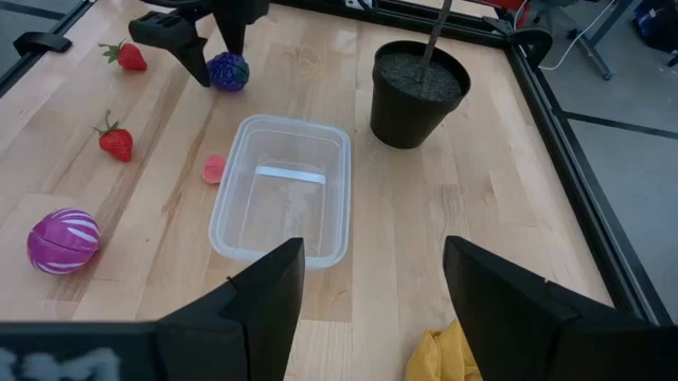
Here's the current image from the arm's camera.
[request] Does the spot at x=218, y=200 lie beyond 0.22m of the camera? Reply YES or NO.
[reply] YES
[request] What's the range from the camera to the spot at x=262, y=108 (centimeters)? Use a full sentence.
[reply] The distance from the camera to the spot at x=262, y=108 is 46.1cm.
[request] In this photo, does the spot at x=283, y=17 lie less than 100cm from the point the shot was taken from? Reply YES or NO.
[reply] YES
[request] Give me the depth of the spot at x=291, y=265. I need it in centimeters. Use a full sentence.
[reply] From the viewpoint of this photo, the spot at x=291, y=265 is 8.5cm away.
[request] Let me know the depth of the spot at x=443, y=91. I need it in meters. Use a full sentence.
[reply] Relative to the camera, the spot at x=443, y=91 sits at a depth of 0.413m.
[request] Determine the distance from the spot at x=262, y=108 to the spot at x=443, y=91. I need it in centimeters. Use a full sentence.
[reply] In the real scene, the spot at x=262, y=108 and the spot at x=443, y=91 are separated by 23.5cm, point to point.
